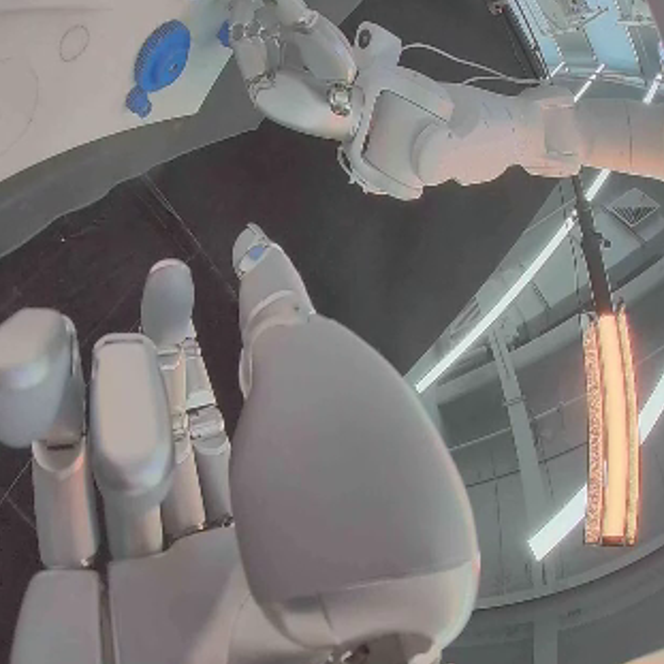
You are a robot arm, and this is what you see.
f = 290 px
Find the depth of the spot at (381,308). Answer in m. 1.230
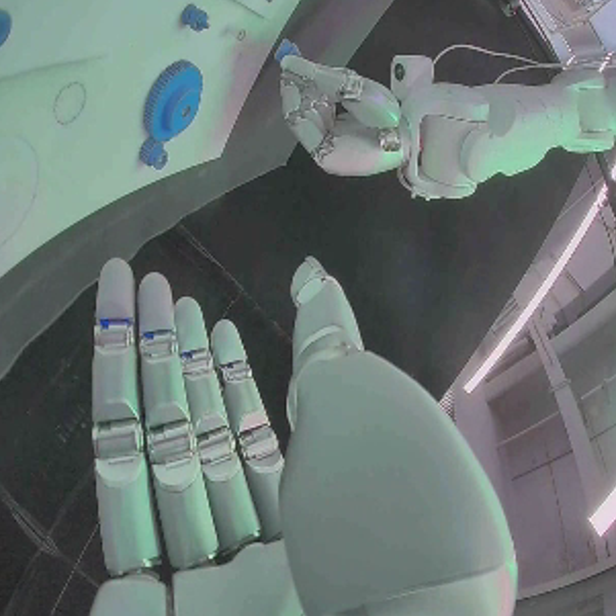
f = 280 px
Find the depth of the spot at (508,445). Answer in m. 2.020
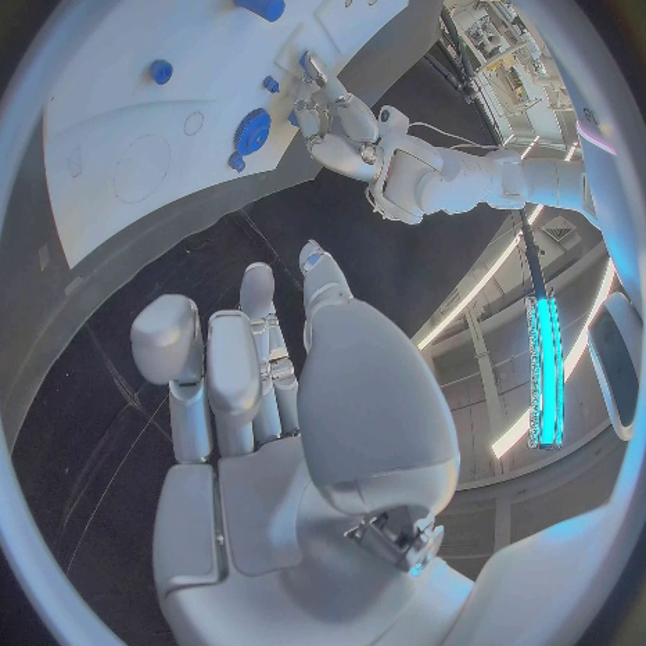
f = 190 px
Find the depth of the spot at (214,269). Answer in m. 0.659
